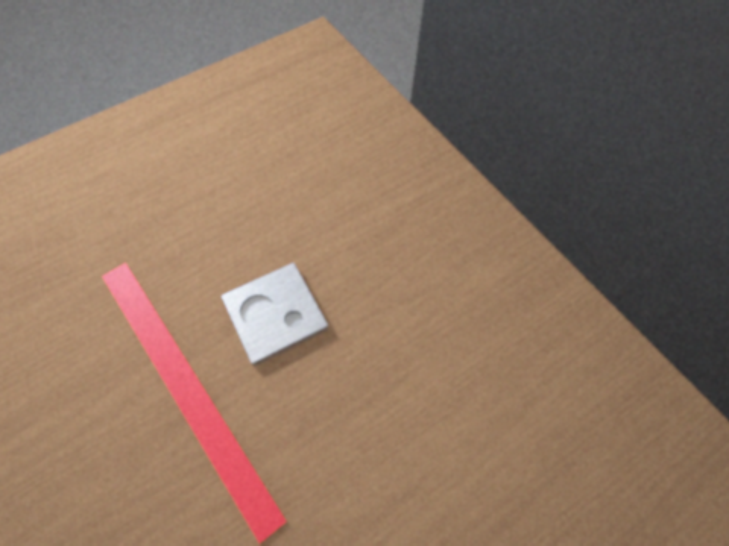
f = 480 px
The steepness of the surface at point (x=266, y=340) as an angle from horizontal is 0°.
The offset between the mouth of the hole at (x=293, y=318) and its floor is 0.7 cm.
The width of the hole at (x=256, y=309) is 2.9 cm.
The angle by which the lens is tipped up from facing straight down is 27°.
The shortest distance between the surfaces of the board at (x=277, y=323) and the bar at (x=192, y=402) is 4.1 cm.
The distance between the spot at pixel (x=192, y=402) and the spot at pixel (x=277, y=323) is 9.0 cm.
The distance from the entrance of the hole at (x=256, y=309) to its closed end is 0.5 cm.
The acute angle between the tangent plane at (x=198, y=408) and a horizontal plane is 0°.
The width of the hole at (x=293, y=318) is 1.6 cm.
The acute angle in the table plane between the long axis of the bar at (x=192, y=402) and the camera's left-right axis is 52°.
